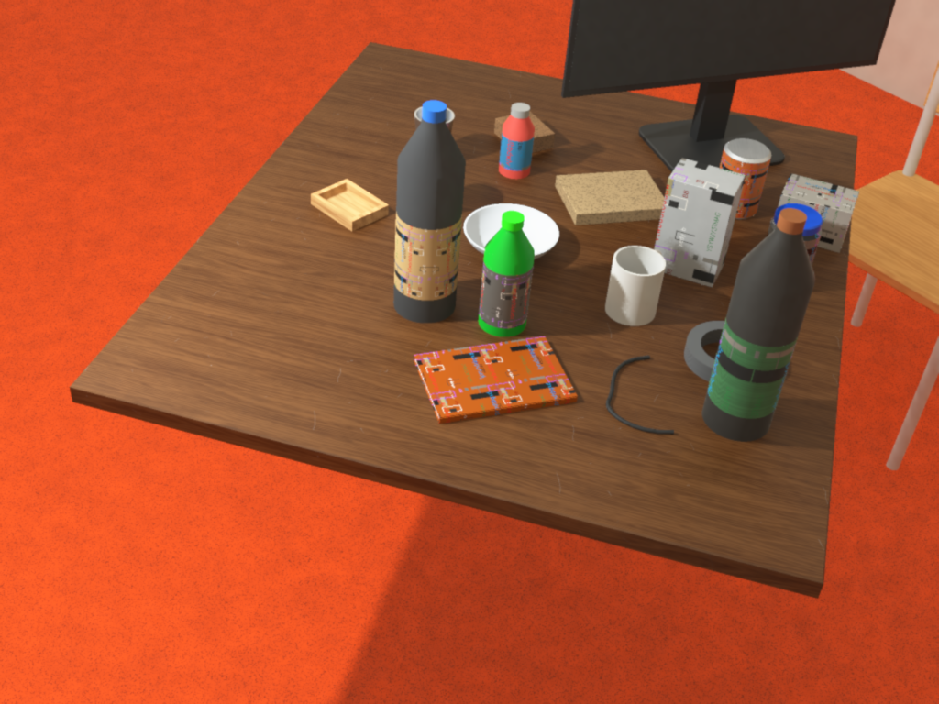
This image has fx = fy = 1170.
Prompt: Grasp planning: width of the box at column 698, row 220, in meters? Reply in plain English.
Response: The span of the box at column 698, row 220 from edge to edge is 0.10 metres.

Prompt: Determine whether the box at column 698, row 220 or the monitor is closer to the camera. Reply in plain English.
Response: Looking at the box at column 698, row 220 and the monitor, what sits nearer the lens is the box.

Prompt: In the real world, how long is the box at column 698, row 220, in meters? Reply in plain English.
Response: The estimated length of the box at column 698, row 220 is 0.17 metres.

Prompt: How far off is the can from whoever took this picture, in meters? Reply in plain English.
Response: In this image, the depth of the can is roughly 1.82 metres.

